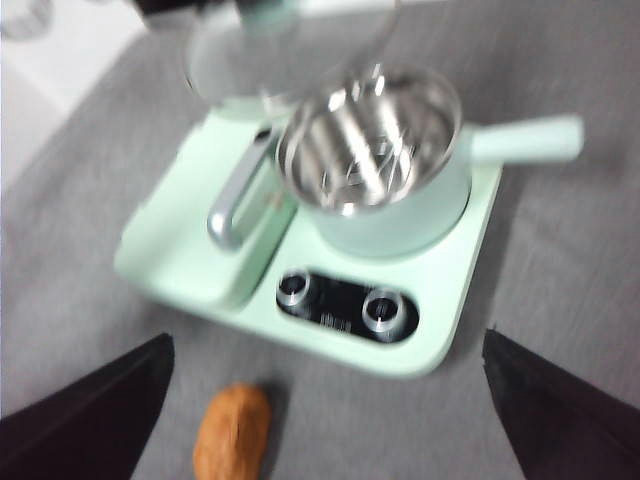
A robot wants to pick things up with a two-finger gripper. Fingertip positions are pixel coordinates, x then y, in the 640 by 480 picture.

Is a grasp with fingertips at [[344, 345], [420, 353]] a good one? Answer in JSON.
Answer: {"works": false, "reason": "misses"}

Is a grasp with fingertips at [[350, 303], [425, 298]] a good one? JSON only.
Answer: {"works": true}

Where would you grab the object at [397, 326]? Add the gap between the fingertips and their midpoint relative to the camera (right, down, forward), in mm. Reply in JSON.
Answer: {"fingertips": [[345, 305], [431, 326]], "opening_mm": 75, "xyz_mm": [48, 63, 366]}

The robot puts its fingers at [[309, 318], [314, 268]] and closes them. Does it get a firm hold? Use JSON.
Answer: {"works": false, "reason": "blocked"}

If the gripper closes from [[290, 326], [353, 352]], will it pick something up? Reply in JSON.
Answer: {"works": false, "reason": "misses"}

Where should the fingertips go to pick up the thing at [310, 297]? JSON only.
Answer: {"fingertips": [[272, 285], [330, 303]]}

